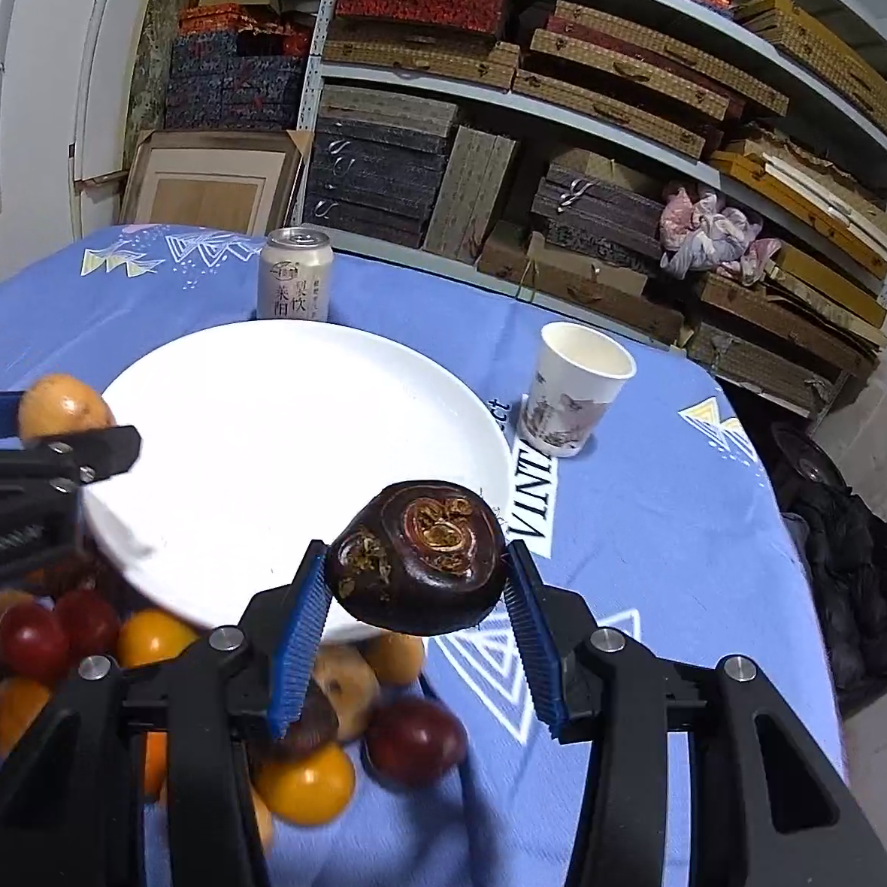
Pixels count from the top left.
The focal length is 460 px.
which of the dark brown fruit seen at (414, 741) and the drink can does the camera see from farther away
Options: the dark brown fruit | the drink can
the drink can
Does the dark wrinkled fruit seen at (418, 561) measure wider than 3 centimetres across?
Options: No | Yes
Yes
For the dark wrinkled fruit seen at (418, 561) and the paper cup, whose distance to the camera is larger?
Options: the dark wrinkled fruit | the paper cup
the paper cup
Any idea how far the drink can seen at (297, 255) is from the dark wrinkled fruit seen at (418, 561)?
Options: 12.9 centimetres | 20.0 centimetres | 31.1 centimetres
31.1 centimetres
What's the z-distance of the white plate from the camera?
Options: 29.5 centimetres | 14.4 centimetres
29.5 centimetres
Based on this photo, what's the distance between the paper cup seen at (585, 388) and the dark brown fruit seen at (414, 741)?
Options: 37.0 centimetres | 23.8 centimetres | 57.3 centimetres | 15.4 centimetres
23.8 centimetres
